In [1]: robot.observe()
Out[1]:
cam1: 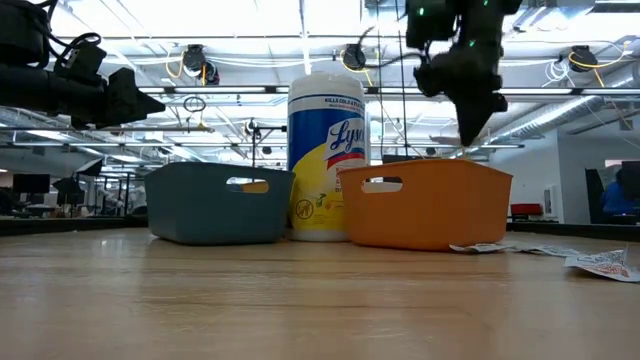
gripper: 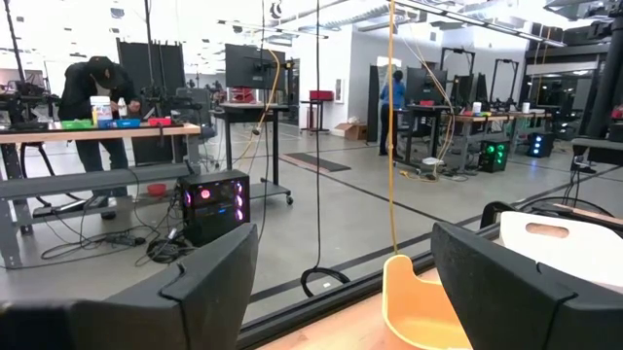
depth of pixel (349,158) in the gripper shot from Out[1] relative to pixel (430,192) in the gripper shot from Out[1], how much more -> about 126cm
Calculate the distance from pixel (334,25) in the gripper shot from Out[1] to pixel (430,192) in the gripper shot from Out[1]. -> about 349cm
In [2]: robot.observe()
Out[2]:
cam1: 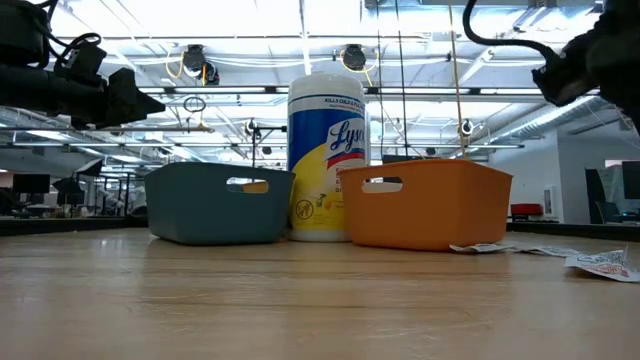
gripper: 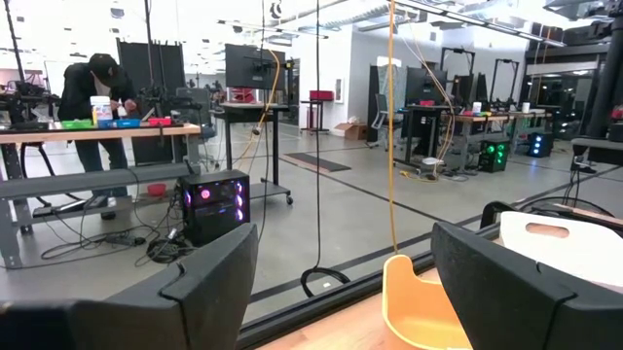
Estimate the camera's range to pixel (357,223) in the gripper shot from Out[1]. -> about 245cm
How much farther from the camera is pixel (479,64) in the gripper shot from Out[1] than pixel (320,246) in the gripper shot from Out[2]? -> 278cm
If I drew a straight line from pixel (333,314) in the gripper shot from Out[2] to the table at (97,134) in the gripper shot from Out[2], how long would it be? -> about 145cm
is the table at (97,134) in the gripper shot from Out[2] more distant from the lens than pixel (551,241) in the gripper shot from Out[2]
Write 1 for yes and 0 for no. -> 1
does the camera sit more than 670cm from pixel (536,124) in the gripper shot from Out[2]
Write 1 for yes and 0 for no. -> 0
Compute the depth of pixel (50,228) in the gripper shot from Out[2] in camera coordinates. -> about 216cm
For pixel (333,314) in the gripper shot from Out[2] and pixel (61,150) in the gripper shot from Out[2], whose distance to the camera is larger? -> pixel (61,150) in the gripper shot from Out[2]
